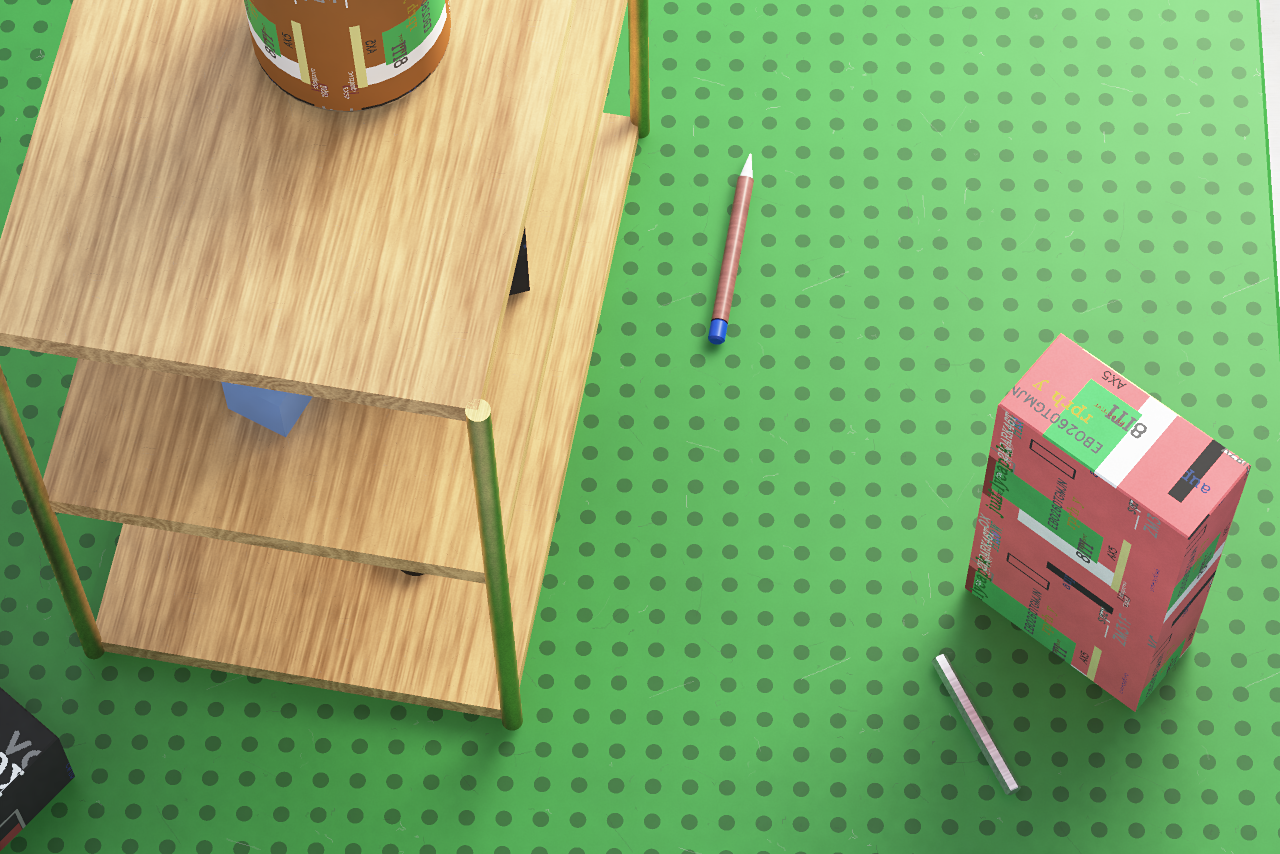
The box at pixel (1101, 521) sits 4.5 ft from the camera.
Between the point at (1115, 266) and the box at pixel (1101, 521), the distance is 0.8 ft.
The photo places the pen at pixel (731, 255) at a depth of 5.2 ft.
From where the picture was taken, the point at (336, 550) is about 4.5 ft away.
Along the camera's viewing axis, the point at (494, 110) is 4.2 ft out.
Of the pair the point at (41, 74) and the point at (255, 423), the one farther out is the point at (41, 74).
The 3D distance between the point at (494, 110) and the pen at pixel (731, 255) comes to 1.0 ft.
